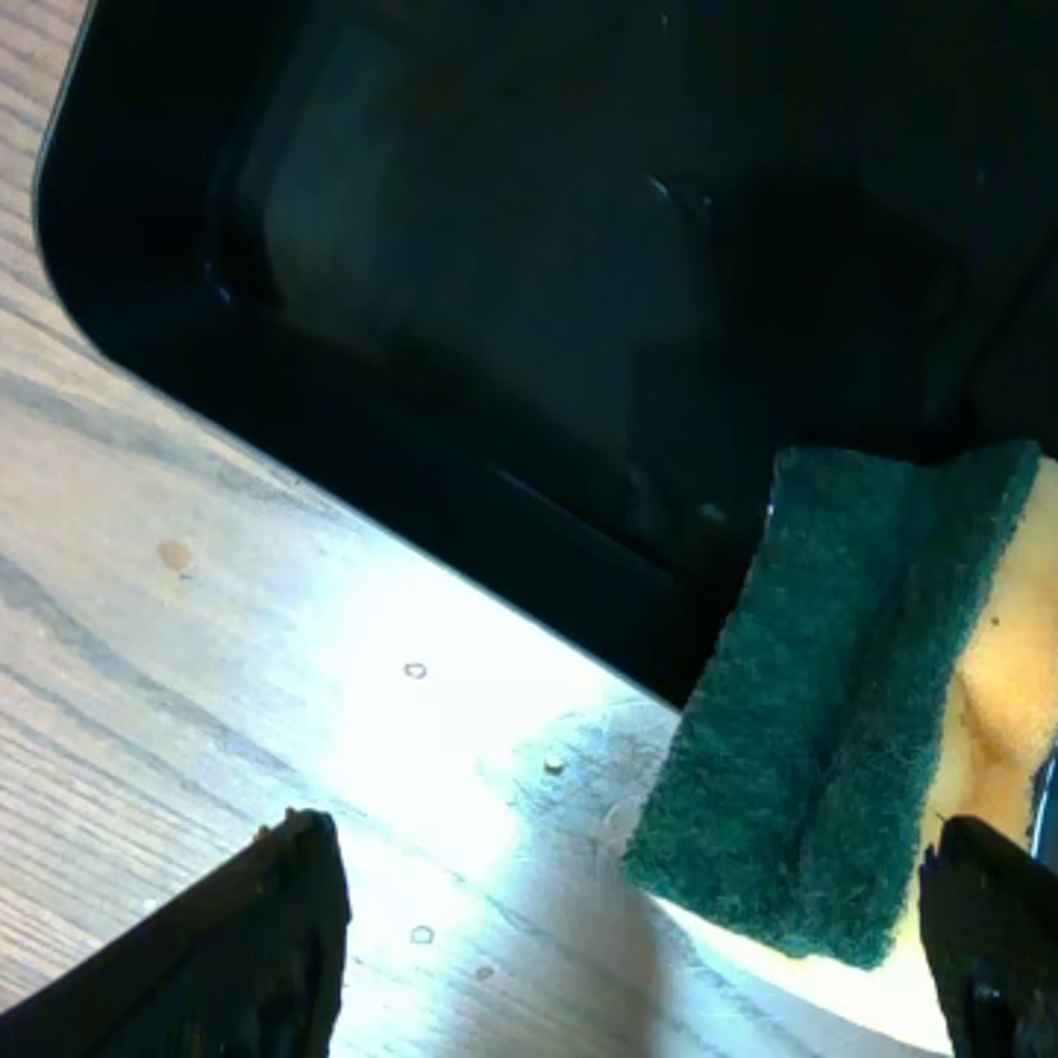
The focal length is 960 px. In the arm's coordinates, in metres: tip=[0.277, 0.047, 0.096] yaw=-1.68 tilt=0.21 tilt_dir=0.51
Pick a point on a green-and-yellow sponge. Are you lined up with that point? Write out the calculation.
Green-and-yellow sponge: at (865, 706)
Where the gripper would land: (692, 547)
Error right in the picture ≈ 0.029 m
Error up in the picture ≈ -0.006 m
Picture right, in the arm's axes = (cos(yaw), sin(yaw)) = (cos(-1.68), sin(-1.68)) = (-0.109, -0.994)
Picture up, in the arm's axes = (-sin(yaw), cos(yaw)) = (0.994, -0.109)
Move = error right × picture right + error up × picture up = 0.029 × (-0.109, -0.994) + (-0.006) × (0.994, -0.109) = (-0.009, -0.028) m
New position = tip + move = (0.277, 0.047) + (-0.009, -0.028) = (0.268, 0.019) m
Distance to move = √((-0.009)² + (-0.028)²) = 0.029 m
Lined up (within 0.02 m)? 0.029 ≥ 0.02, so no
